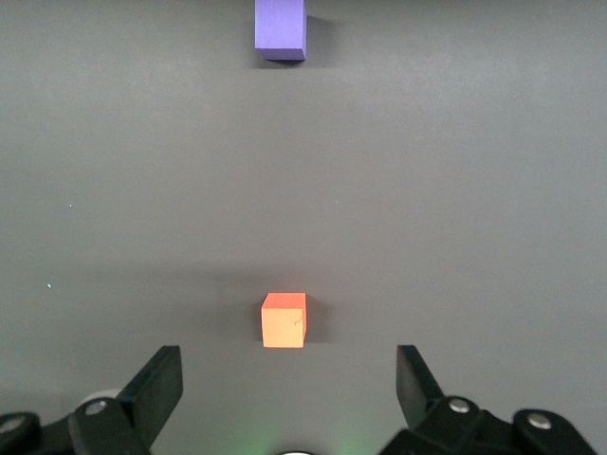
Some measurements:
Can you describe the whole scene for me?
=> I'm looking at a mostly empty grey surface with an orange block near my gripper and a purple block at the top edge of the view. Both blocks cast soft shadows. The two dark fingers of my gripper reach in from the bottom corners, with a faint green tint on the surface between them.
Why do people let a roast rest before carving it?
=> Resting helps the meat hold on to more of its juices when it's cut.
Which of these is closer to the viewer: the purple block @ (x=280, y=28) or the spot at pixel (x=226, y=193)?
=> purple block @ (x=280, y=28)
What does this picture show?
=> It shows two small coloured blocks, one purple and one orange, on a plain grey surface, with my black gripper fingers at the bottom of the view.
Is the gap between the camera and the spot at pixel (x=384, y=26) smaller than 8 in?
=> No.
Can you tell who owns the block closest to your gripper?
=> No, I can't tell from the photo.
